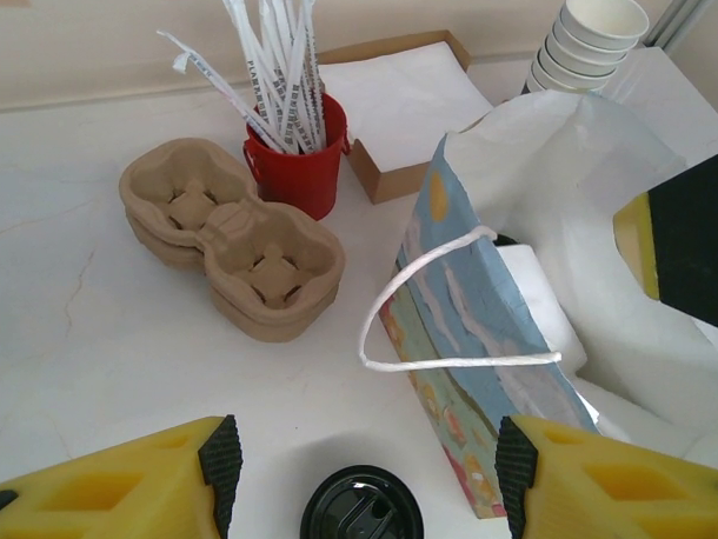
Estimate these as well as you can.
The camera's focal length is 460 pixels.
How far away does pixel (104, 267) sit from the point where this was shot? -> 474 mm
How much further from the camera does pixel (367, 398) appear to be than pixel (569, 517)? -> 376 mm
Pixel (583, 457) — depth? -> 71 mm
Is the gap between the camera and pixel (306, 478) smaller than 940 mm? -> yep
